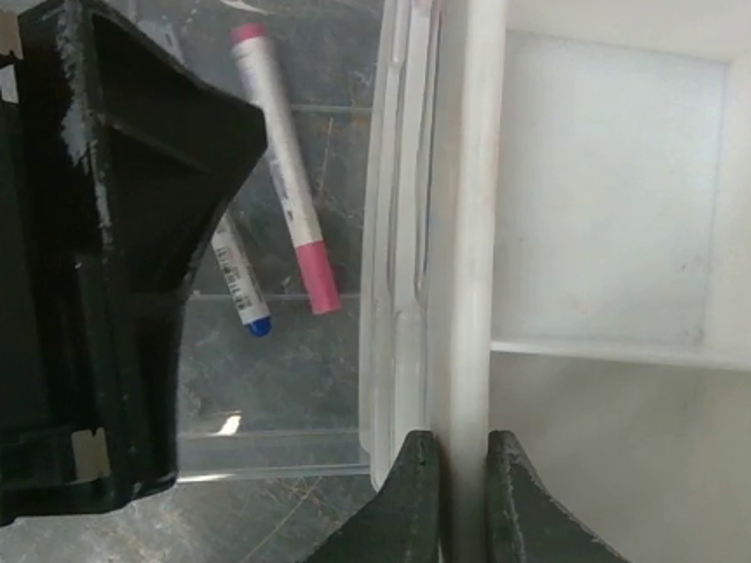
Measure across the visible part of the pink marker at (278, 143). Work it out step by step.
Actual size ≈ 12.9 cm
Opposite edges: (246, 24), (325, 312)
Size in pixels = √((325 - 246)² + (312 - 24)²) = 299 px
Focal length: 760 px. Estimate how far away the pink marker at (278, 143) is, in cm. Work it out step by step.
Depth = focal length · actual size / size in pixels = 760 · 12.9 / 299 = 32.8 cm
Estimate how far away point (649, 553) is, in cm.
18.4
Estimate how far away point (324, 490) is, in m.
0.352
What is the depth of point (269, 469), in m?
0.345
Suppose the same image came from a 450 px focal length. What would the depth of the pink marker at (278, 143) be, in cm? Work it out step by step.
Depth = focal length · actual size / size in pixels = 450 · 12.9 / 299 = 19.4 cm
